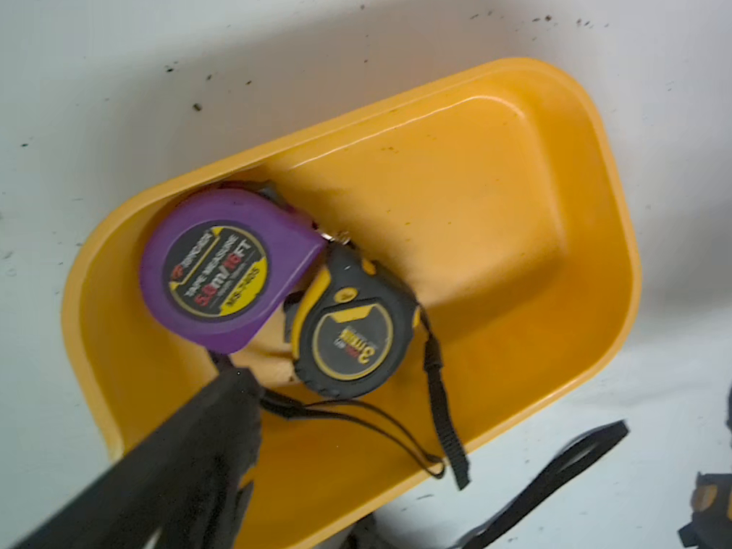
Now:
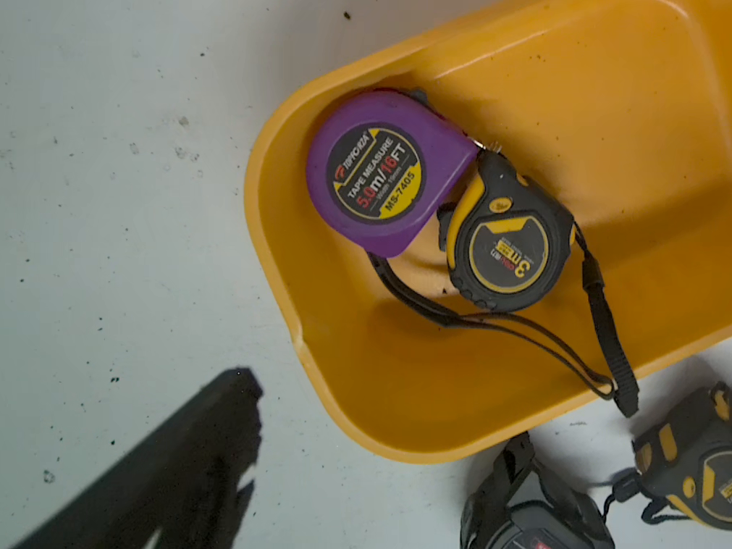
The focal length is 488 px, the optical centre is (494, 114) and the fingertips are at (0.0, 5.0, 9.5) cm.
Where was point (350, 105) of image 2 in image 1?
[192, 203]
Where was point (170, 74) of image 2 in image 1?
out of view
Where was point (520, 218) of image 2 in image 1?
[364, 306]
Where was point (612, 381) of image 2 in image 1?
[443, 459]
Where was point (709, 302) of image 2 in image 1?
[537, 370]
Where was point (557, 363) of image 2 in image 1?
[394, 445]
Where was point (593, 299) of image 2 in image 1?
[431, 379]
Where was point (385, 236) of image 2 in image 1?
[226, 333]
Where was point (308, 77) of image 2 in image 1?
[147, 182]
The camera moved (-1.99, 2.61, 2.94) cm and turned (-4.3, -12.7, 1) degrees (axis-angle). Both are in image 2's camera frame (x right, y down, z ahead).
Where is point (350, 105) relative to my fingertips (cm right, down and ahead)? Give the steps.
Match in image 1: (192, 203)
Lens distortion: small, but non-square pixels can throw off triangulation
Depth by eye: about 22.2 cm
Right of the camera = (x - centre x) * depth / focal length = (350 - 494) * 22.2 / 488 = -6.6 cm
Down from the camera = (y - centre y) * depth / focal length = (105 - 114) * 22.2 / 488 = -0.4 cm
Offset = (right, down, depth) - fingertips = (-6.6, -0.4, 22.2) - (0.0, 5.0, 9.5) = (-6.6, -5.4, 12.7) cm
Between the fingers? no
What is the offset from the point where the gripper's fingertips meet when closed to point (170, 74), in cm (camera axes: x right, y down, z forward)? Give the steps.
Match in image 1: out of view, so can't triangulate
Depth by eye: about 24.5 cm
Right of the camera = (x - centre x) * depth / focal length = (170 - 494) * 24.5 / 488 = -16.3 cm
Down from the camera = (y - centre y) * depth / focal length = (74 - 114) * 24.5 / 488 = -2.0 cm
Offset = (right, down, depth) - fingertips = (-16.3, -2.0, 24.5) - (0.0, 5.0, 9.5) = (-16.3, -7.0, 15.0) cm
Between the fingers? no
